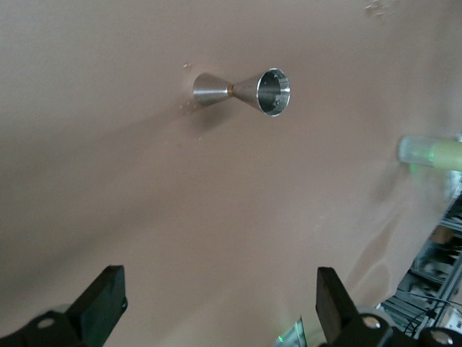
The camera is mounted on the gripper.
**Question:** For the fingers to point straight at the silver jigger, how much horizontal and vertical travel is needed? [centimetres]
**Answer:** right 3.6, up 10.7

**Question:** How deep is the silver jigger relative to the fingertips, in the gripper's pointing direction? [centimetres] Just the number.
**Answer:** 19.6

